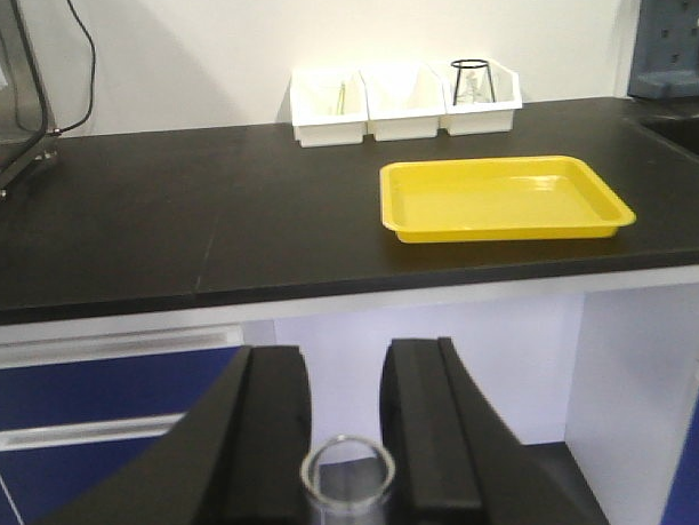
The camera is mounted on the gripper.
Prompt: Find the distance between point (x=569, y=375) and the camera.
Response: 1321 mm

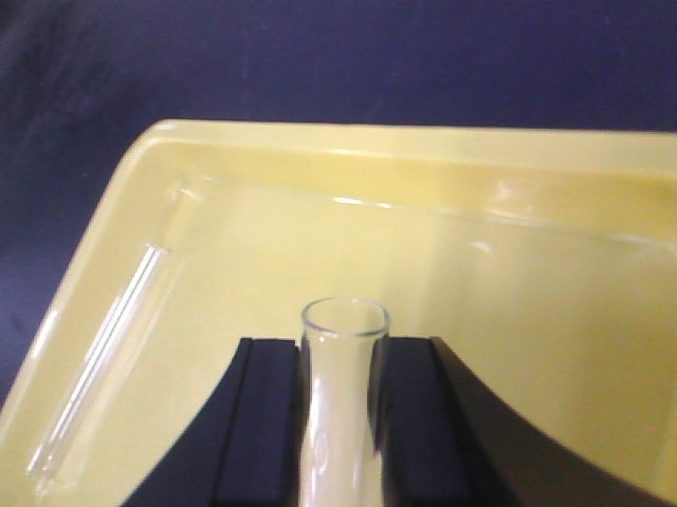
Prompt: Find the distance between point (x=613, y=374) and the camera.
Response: 163 mm

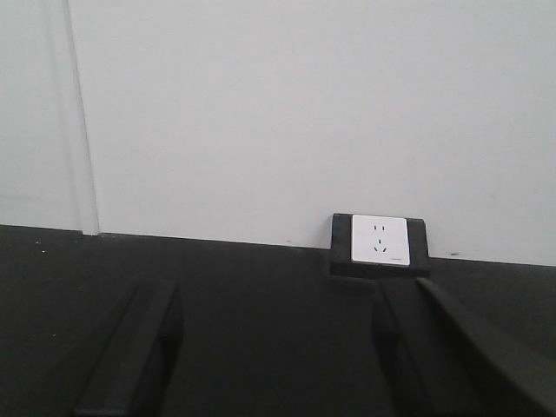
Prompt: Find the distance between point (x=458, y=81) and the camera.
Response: 633 mm

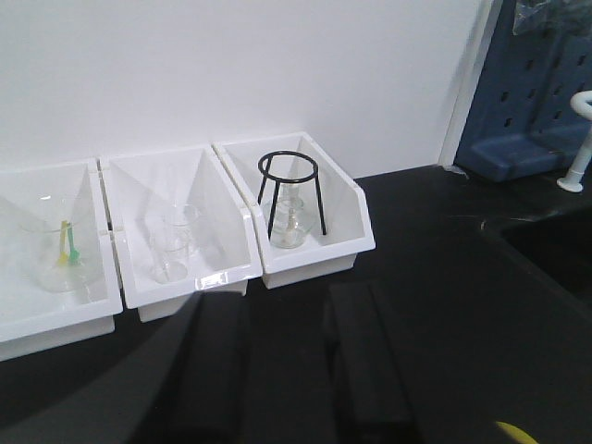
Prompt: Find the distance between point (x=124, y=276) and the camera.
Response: 492 mm

